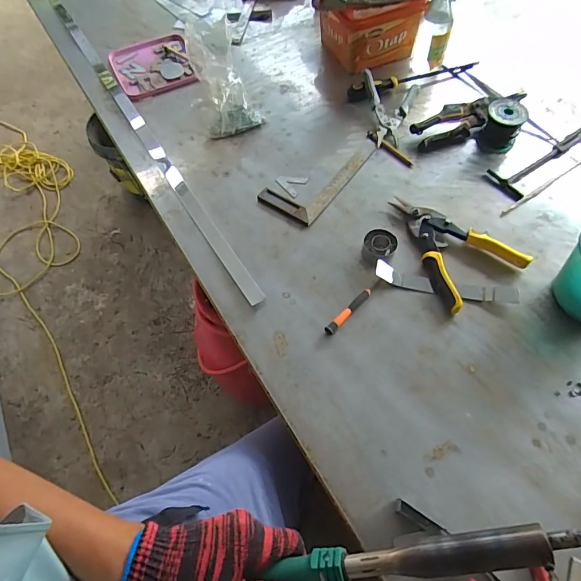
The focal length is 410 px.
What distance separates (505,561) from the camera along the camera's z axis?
271 millimetres

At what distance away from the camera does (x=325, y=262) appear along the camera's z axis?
670 millimetres

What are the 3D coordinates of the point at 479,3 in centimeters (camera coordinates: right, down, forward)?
(50.6, -76.9, 108.8)

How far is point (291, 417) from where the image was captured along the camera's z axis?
0.56 meters

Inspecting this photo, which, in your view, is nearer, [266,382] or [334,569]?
[334,569]

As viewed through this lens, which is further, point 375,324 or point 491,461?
point 375,324

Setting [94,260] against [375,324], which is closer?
[375,324]

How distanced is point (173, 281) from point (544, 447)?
4.221ft

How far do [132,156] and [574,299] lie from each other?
0.80m

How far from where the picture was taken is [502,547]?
0.27 metres

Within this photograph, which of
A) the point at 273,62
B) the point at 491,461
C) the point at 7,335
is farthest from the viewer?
the point at 7,335

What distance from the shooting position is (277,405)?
1.847 ft

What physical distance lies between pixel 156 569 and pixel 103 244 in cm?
155.7

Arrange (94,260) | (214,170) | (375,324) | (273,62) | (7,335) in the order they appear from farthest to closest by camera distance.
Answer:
1. (94,260)
2. (7,335)
3. (273,62)
4. (214,170)
5. (375,324)

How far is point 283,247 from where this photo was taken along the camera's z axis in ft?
2.27

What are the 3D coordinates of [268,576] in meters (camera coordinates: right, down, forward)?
(-0.017, 0.222, 0.320)

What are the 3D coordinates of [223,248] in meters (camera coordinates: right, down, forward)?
(-0.112, -0.071, 0.687)

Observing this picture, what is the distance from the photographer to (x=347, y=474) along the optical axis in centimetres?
51.7

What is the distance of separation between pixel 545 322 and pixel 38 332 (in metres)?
1.55

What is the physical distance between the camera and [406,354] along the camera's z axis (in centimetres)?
58.8

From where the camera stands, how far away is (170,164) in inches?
31.57

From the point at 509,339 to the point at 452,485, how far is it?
0.742ft

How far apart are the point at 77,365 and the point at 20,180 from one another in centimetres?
95.7
